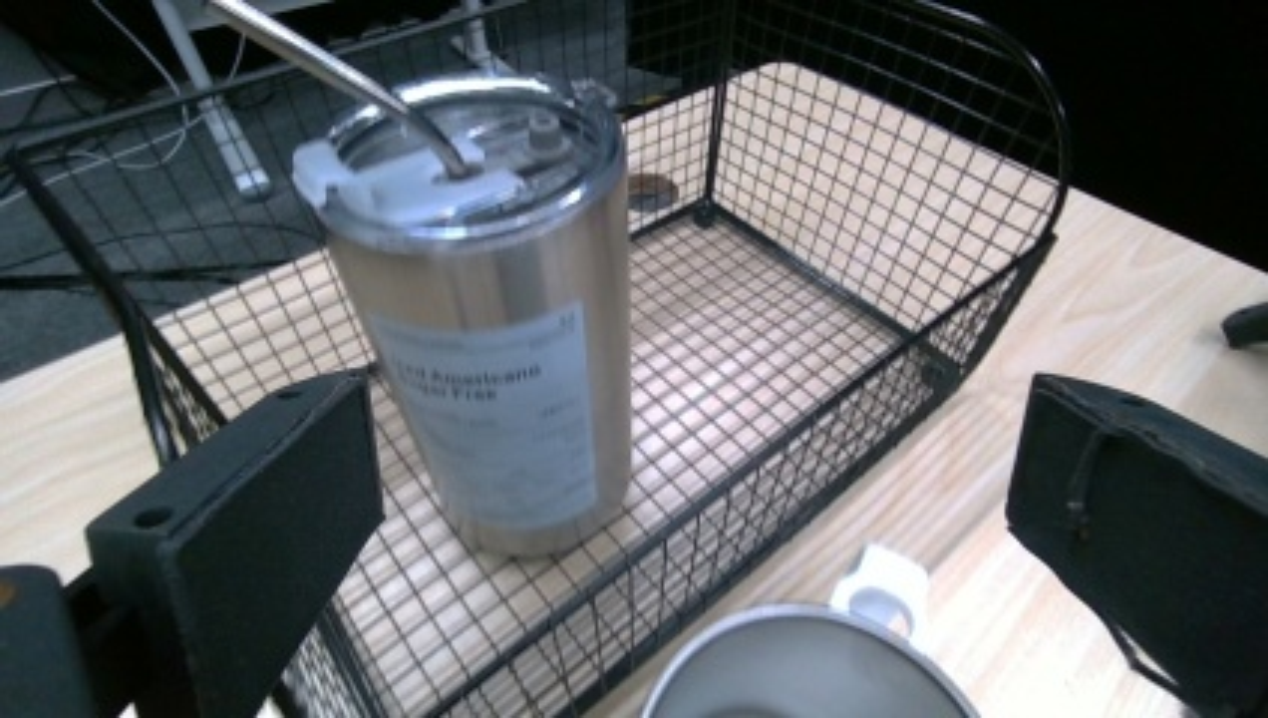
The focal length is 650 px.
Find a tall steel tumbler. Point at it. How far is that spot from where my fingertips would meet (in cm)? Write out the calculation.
Where the fingertips would meet: pixel (693, 396), depth ≈ 11.2 cm
Tall steel tumbler: pixel (482, 258), depth ≈ 15.1 cm
Ahead = object depth − fingertip depth = 15.1 − 11.2 = 3.9 cm
Right of the fingertips ≈ -4.5 cm
Down from the fingertips ≈ -3.0 cm
Distance = √(ahead² + right² + down²) = √(3.9² + (-4.5)² + (-3.0)²) = 6.7 cm
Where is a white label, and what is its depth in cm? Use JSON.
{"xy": [491, 384], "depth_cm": 18.3}
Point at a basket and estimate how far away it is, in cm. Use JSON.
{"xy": [838, 300], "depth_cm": 38.7}
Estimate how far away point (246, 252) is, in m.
1.369
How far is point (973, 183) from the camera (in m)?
0.480
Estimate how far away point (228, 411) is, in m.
0.332
